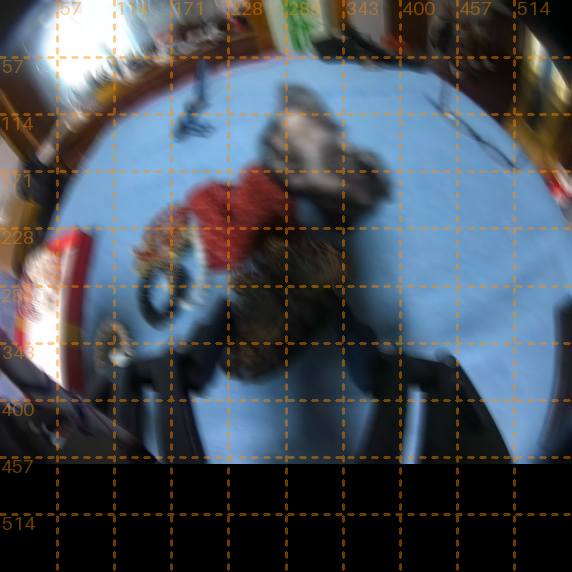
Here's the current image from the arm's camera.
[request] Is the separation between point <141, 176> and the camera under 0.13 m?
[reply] No
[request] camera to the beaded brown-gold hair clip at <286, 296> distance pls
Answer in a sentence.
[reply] It's 0.106 m away.
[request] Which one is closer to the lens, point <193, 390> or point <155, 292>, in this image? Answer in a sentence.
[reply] It's point <193, 390>.
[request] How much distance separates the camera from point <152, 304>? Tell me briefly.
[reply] Looks like 0.155 m.
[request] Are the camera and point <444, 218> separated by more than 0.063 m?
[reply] Yes
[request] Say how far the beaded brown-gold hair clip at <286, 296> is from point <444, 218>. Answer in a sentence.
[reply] The distance is about 0.142 m.
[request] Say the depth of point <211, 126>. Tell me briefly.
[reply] Close to 0.258 m.
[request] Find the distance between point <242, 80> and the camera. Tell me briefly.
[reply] Maybe 0.339 m.
